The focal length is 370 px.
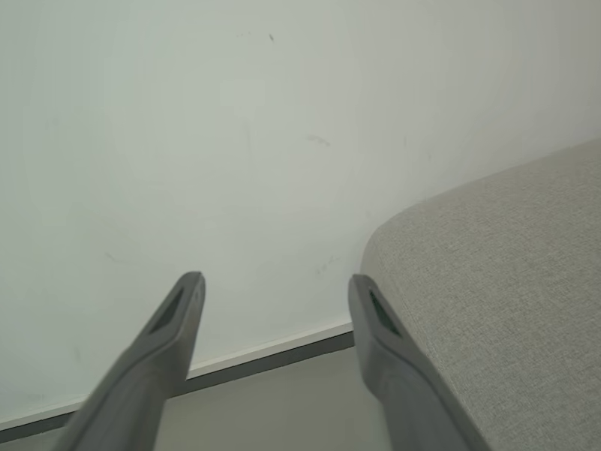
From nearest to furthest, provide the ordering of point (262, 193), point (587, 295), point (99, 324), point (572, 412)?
point (572, 412)
point (587, 295)
point (262, 193)
point (99, 324)

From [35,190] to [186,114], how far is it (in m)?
0.28

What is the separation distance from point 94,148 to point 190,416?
54.4cm

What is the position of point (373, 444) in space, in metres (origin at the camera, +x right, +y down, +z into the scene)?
(0.109, 0.330, 0.553)

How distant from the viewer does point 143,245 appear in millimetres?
627

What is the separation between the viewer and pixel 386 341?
0.08 m

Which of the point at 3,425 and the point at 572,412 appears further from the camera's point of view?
the point at 3,425

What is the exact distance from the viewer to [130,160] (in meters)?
0.56

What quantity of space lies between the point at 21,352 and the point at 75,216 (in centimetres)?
36.2

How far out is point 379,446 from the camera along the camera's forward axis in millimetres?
544

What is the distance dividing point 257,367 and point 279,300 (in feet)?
0.57

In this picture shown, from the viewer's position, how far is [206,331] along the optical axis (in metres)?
0.72

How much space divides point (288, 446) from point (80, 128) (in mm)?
601

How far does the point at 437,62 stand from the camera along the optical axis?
1.744 ft

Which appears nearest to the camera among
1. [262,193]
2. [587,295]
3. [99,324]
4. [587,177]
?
[587,295]

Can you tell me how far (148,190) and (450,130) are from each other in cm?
48.1

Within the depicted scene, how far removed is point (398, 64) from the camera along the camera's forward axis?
0.53m

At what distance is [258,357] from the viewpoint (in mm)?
746

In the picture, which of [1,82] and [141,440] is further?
[1,82]

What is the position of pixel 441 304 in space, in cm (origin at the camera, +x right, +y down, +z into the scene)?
(11.9, 6.7, 31.9)

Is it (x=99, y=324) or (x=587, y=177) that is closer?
(x=587, y=177)

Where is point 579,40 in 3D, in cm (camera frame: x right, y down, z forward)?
(39.3, -26.1, 52.7)

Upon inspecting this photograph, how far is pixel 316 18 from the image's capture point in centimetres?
49.5
